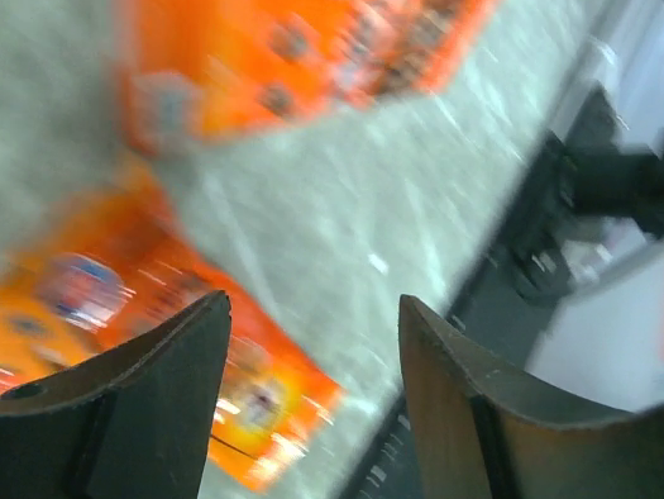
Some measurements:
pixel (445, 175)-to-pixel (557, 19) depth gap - 3 inches
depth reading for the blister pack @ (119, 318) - 8 inches
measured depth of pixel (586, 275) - 19 inches
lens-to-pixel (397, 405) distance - 14 inches
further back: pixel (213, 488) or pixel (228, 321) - Pixel (213, 488)
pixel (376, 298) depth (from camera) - 13 inches
